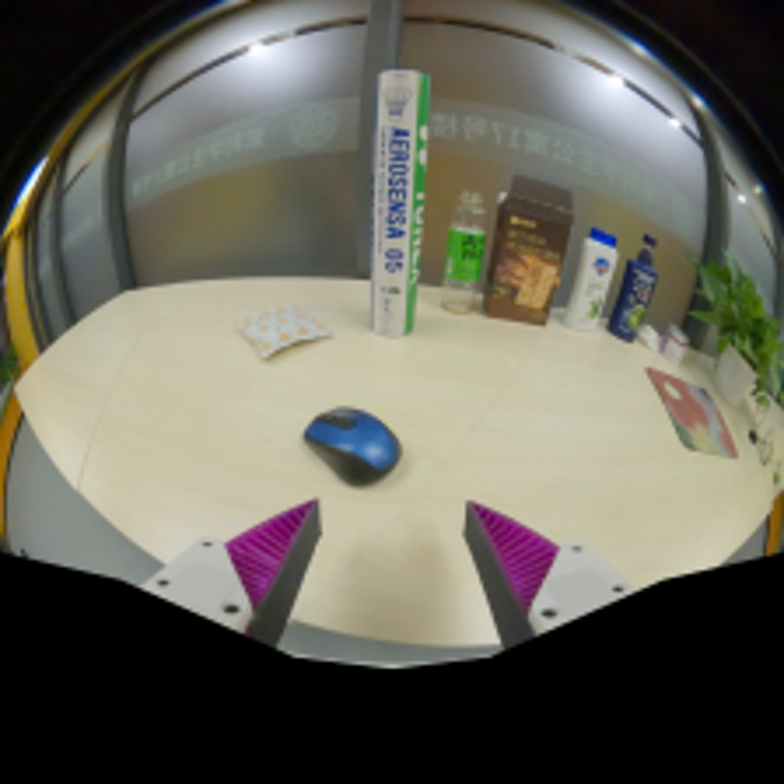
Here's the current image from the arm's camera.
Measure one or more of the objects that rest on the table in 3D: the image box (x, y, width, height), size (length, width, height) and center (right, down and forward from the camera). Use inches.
blue computer mouse: [304, 406, 98, 80], [3.1, 2.0, 1.4], [-1.4, 1.9, 10.2] in

